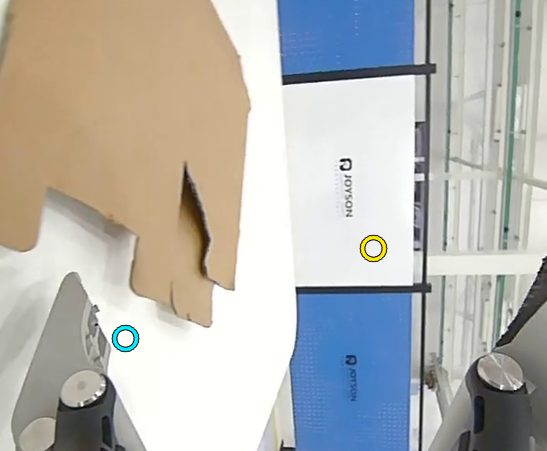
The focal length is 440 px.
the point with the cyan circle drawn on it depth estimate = 0.17 m
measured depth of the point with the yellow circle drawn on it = 3.10 m
